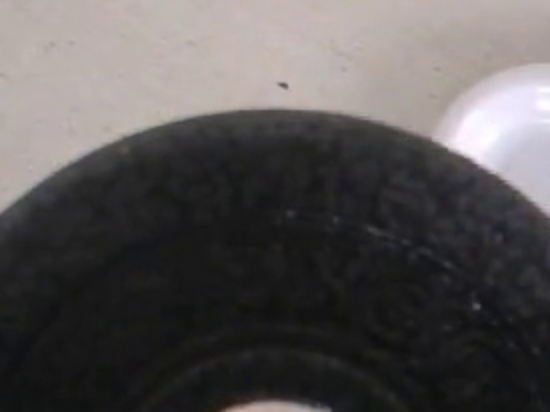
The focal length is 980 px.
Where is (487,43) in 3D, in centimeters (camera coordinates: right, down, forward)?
(6.3, -4.8, 29.4)

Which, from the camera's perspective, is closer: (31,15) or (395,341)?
(395,341)

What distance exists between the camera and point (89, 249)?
0.312 feet

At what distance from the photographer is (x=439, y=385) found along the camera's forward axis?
9.7 cm

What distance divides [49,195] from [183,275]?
1.5cm

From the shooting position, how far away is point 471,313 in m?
0.096

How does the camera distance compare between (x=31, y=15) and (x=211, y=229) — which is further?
(x=31, y=15)

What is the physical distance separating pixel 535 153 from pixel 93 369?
21.0 centimetres

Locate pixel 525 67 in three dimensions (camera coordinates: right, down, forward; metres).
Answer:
(0.072, -0.040, 0.284)

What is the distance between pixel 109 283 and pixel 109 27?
24.8 cm

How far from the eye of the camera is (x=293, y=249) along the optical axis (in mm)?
95

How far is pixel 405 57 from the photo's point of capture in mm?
301

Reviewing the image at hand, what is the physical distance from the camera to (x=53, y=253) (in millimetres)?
95

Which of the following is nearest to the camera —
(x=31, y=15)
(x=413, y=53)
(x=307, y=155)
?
(x=307, y=155)

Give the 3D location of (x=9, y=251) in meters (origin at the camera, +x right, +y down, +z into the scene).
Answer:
(-0.026, 0.004, 0.095)

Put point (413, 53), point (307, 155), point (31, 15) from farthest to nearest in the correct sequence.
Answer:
point (31, 15), point (413, 53), point (307, 155)

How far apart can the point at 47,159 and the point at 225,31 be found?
0.073 m

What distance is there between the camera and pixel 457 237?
0.311 ft

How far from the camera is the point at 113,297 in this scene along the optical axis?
96 mm

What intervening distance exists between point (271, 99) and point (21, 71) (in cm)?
9.0

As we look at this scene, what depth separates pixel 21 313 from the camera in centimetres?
9.6
